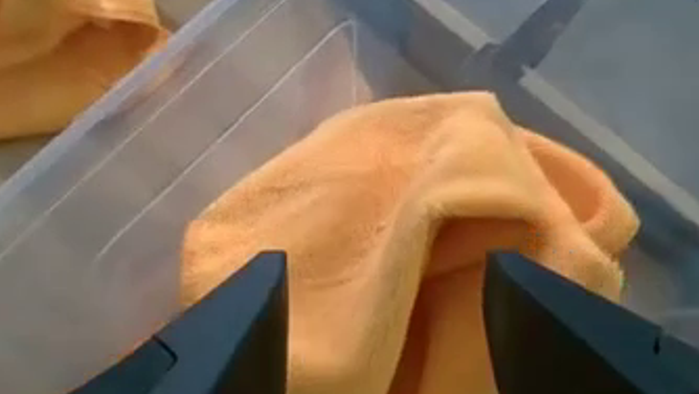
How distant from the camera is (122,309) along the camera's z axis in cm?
30.5

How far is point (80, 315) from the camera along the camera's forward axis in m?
0.303

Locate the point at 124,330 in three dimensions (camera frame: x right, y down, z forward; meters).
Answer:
(-0.100, 0.059, 0.302)

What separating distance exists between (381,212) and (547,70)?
6.60 inches

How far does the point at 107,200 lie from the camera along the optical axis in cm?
32.0

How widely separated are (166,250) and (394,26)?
16.2cm

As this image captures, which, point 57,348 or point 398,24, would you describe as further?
point 398,24

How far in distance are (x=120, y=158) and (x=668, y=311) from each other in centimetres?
27.1

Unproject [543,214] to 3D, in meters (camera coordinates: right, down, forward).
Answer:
(0.057, 0.005, 0.202)

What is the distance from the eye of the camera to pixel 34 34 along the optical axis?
0.307 meters

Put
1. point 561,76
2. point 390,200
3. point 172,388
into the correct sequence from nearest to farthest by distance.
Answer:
point 172,388 → point 390,200 → point 561,76

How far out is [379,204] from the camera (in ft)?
0.702

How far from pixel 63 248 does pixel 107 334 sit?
0.046 m

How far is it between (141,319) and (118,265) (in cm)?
2.8

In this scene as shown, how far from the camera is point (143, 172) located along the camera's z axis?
325mm

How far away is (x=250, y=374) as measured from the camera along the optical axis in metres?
0.075

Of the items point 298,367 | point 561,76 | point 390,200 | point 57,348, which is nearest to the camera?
point 298,367

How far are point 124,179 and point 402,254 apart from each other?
0.180 metres

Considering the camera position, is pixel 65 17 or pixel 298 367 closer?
pixel 298 367

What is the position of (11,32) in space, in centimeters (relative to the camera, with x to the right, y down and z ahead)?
(-15.6, -7.6, 30.5)

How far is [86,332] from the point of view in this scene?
0.986 ft

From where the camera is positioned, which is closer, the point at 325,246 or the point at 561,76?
the point at 325,246

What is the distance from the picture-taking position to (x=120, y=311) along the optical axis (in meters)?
0.305
